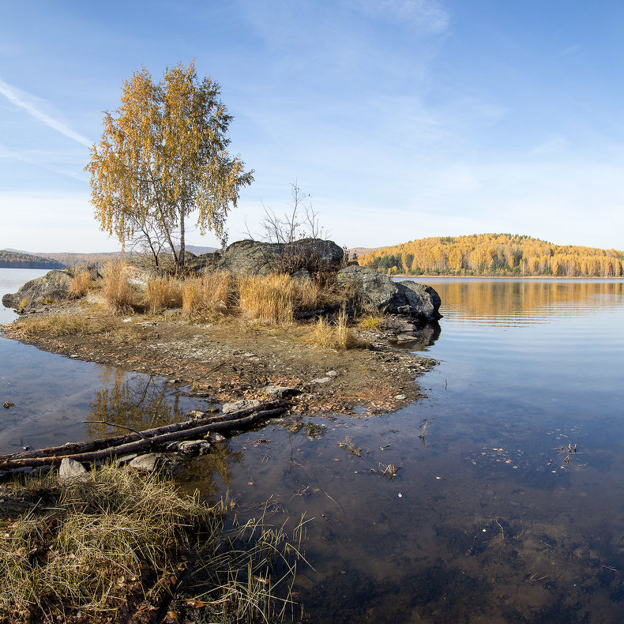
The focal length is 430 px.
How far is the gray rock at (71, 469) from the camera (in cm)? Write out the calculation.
Endpoints: (59, 472), (87, 472)
Physical span ≈ 24.9 cm
Span in pixels = 87 - 59 = 28 px
Distance from the camera = focal length * physical span / span in pixels = 430 * 24.9 / 28 = 382.4 cm
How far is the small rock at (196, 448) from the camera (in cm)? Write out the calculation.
Endpoints: (177, 449), (210, 446)
Physical span ≈ 35.2 cm
Span in pixels = sqrt((210 - 177)^2 + (449 - 446)^2) = 33 px
Distance from the camera = focal length * physical span / span in pixels = 430 * 35.2 / 33 = 458.7 cm
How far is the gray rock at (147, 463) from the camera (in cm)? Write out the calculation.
Endpoints: (129, 466), (162, 459)
Physical span ≈ 31.9 cm
Span in pixels = sqrt((162 - 129)^2 + (466 - 459)^2) = 34 px
Distance from the camera = focal length * physical span / span in pixels = 430 * 31.9 / 34 = 403.4 cm
